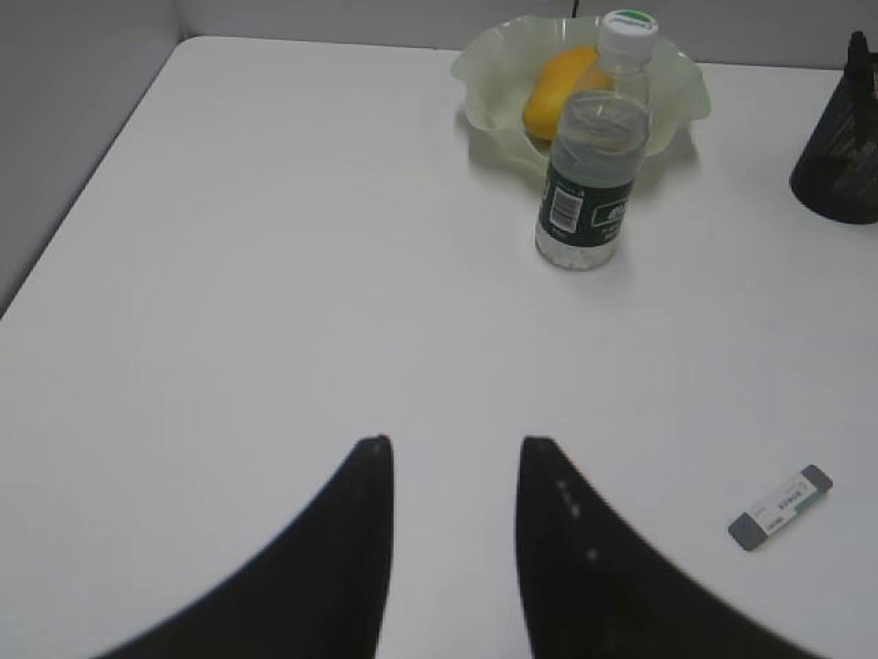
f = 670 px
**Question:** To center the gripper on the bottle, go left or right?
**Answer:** Right.

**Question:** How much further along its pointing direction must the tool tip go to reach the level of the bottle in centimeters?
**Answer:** About 32.0 centimetres.

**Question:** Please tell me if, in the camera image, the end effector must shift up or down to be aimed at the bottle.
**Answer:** Up.

